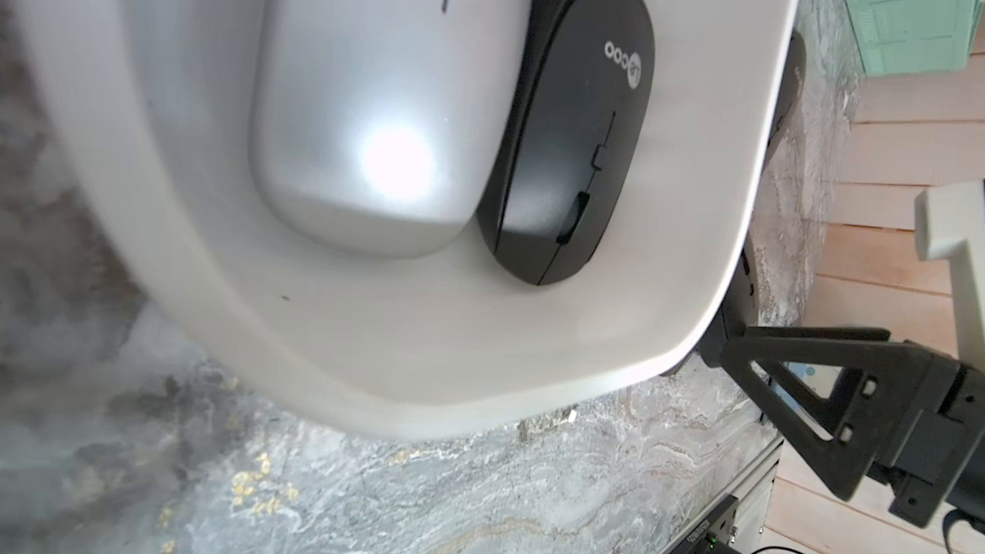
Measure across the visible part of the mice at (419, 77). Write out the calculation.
Physical size: about 5.4 cm
Endpoints: (260, 54), (513, 92)
Apparent size = sqrt((513 - 260)^2 + (92 - 54)^2) = 256 px
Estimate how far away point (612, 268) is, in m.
0.16
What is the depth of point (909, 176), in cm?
53.2
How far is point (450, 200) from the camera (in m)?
0.11
